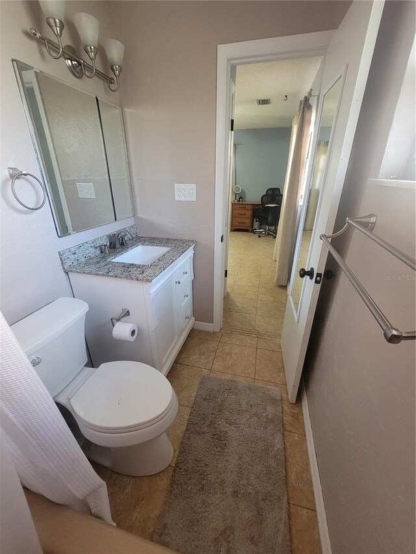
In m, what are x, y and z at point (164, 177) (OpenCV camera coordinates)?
(-0.35, -0.80, 1.78)

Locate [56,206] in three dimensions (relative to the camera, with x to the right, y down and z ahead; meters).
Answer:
(-0.85, -0.40, 1.25)

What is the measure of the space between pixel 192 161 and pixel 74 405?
1675 mm

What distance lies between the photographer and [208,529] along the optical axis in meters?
0.96

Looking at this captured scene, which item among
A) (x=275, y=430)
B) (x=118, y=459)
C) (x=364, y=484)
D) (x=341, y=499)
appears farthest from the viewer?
(x=275, y=430)

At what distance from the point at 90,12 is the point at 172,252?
4.96 feet

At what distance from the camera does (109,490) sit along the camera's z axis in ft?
3.57

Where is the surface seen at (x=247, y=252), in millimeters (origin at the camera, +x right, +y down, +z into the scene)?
(800, -495, 4449)

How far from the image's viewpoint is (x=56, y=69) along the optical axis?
1.19 metres

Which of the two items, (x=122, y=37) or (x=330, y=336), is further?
(x=122, y=37)

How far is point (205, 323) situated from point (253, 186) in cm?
490

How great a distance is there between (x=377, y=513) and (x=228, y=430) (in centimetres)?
84

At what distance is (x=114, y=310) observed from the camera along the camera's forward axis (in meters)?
1.38

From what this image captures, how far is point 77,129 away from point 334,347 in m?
1.90

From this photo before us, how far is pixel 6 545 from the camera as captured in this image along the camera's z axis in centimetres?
48

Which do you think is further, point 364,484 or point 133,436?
point 133,436

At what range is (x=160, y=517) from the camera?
39.0 inches

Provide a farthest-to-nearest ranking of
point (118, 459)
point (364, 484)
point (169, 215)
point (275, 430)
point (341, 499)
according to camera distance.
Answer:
point (169, 215) → point (275, 430) → point (118, 459) → point (341, 499) → point (364, 484)

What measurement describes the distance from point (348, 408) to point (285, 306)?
1808mm

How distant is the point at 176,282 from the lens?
1.63 m

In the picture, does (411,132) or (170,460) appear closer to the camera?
(411,132)

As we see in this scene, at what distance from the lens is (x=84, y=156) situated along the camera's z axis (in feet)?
4.67

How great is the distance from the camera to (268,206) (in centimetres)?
530
